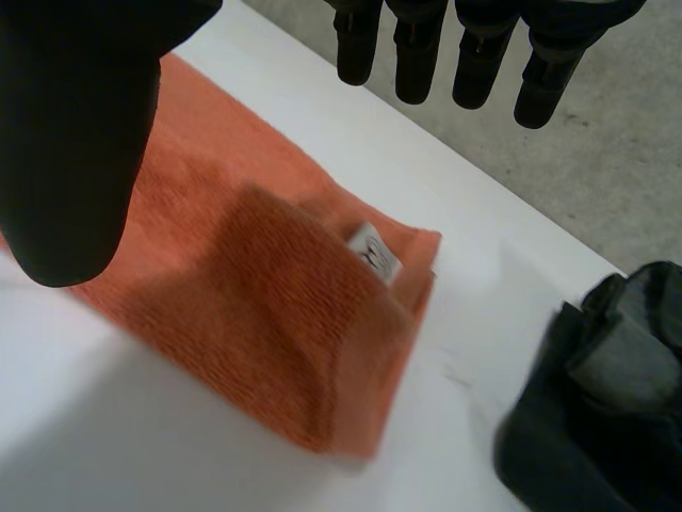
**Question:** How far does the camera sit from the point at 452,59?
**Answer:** 516 millimeters

